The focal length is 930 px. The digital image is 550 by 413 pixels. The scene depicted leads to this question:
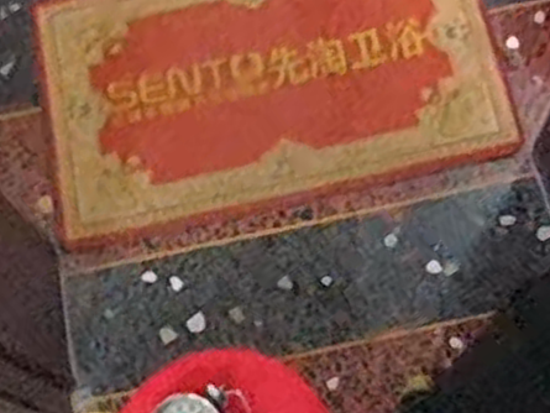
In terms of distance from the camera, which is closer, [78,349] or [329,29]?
[78,349]

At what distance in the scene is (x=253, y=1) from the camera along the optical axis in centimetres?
153.8

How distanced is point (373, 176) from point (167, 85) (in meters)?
0.361

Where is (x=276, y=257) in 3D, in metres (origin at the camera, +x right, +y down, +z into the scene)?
(0.002, 0.079, 1.423)

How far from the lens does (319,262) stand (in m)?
1.414

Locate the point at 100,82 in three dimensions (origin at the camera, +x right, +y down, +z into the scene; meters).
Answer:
(-0.283, -0.202, 1.525)

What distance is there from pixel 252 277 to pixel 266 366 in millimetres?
273

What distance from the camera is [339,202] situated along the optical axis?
1.445 meters

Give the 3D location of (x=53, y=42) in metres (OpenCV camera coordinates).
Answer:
(-0.360, -0.266, 1.528)

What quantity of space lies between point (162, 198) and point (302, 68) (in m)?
0.303

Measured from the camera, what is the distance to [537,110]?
56.09 inches

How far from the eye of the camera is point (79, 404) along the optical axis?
135.0 cm

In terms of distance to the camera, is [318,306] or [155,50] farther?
[155,50]

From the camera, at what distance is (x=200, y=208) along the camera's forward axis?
144.8 centimetres

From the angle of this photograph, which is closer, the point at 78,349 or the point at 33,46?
the point at 78,349

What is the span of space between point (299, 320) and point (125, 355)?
0.264 metres

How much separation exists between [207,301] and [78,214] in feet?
0.789

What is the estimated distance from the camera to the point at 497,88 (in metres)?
1.472

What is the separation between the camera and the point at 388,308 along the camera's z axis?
1.378 metres

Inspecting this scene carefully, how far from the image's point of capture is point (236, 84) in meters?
1.486

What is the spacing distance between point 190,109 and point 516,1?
0.553 meters
